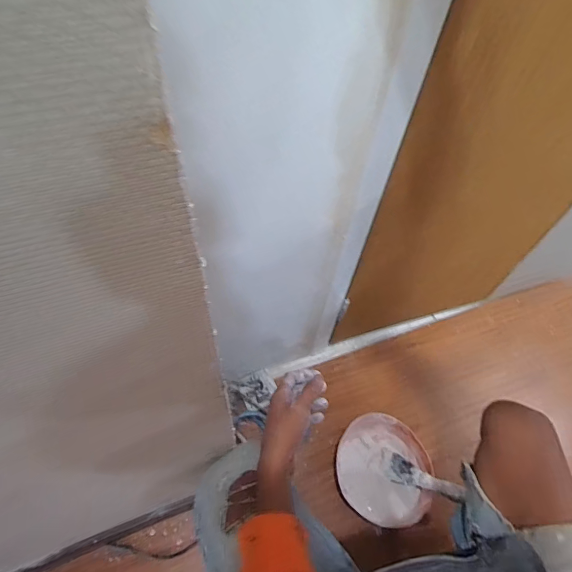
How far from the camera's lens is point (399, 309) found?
3.390ft

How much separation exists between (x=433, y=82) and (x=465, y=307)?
32.50 inches

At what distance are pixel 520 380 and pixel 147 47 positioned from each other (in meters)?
1.180

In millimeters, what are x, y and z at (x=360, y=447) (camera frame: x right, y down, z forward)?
(165, 358, 866)

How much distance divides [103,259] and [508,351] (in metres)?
1.149

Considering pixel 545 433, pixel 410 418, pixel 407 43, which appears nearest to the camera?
pixel 407 43

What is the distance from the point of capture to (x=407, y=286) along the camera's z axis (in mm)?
975

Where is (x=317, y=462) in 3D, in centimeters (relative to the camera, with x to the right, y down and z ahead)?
(6.7, 37.6, 83.0)

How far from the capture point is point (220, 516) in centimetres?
48.4

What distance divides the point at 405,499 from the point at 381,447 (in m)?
0.106

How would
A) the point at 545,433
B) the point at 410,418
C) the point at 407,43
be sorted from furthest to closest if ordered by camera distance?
the point at 410,418, the point at 545,433, the point at 407,43

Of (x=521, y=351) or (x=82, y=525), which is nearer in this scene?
(x=82, y=525)

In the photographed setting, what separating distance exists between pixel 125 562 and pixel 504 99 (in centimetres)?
103.5

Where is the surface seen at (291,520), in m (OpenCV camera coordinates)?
(0.005, 0.265, 0.443)

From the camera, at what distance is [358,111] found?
0.445m

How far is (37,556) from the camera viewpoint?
0.726 m

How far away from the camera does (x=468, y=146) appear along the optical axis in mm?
581

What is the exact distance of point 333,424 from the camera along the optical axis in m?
0.887

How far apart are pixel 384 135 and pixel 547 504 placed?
0.543 m

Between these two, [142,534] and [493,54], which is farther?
[142,534]

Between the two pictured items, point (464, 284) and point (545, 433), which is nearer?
point (545, 433)

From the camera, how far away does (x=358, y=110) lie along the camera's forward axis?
0.443 meters

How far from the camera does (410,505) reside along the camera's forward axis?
0.821 m
